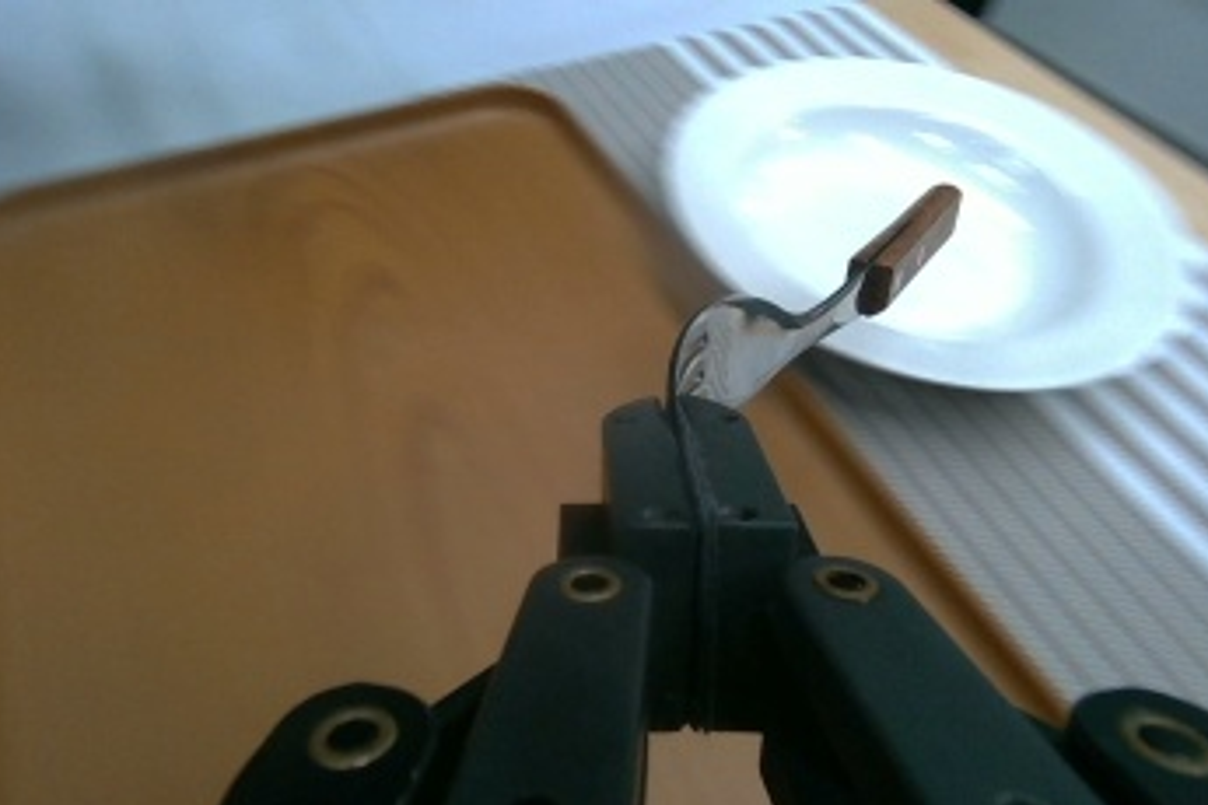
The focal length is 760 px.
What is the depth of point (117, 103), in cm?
36.3
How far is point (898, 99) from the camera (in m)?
0.366
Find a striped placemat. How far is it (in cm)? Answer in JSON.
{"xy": [1125, 502], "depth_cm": 26.6}
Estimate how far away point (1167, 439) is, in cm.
28.5
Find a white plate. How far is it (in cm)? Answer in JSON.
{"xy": [817, 145], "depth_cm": 35.8}
